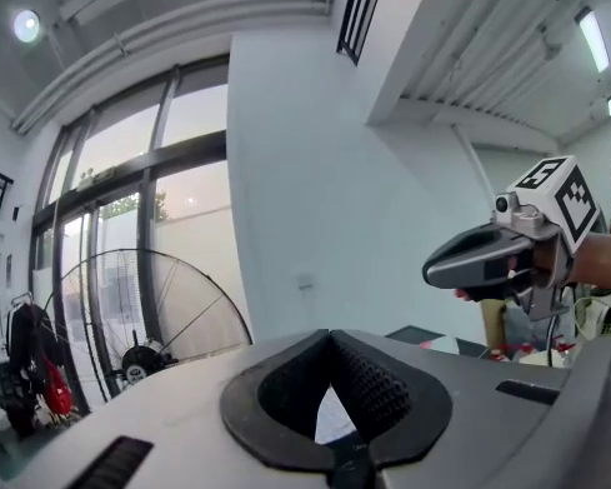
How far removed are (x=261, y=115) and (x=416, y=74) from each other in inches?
56.57

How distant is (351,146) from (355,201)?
1.618 feet

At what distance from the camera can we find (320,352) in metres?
0.09

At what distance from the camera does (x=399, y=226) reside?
1.26 m

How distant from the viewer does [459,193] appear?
1378 mm

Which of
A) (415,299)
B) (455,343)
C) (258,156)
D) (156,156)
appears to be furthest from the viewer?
(156,156)

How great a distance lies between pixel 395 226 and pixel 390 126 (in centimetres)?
99.2

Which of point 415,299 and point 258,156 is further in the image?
point 258,156

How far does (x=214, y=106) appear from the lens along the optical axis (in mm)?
1798

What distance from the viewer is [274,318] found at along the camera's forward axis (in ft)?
3.60

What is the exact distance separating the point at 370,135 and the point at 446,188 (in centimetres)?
83.1

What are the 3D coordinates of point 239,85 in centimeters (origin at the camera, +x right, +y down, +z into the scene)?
(-67.8, -152.6, 146.9)

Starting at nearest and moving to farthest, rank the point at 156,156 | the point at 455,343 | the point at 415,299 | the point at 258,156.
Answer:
the point at 455,343, the point at 415,299, the point at 258,156, the point at 156,156

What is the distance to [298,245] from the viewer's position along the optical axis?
1196 millimetres

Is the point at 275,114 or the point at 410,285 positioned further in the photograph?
the point at 275,114

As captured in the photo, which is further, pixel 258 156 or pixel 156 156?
pixel 156 156

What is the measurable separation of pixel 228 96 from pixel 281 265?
5.336 ft

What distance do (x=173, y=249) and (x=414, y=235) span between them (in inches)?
78.53

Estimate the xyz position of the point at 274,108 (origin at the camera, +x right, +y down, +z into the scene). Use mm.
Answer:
(-292, -1174, 1418)

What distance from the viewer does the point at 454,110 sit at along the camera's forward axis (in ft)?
4.75

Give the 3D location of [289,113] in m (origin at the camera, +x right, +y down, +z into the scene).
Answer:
(-0.158, -1.114, 1.413)

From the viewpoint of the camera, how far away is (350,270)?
3.868ft

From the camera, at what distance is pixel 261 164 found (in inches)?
51.15
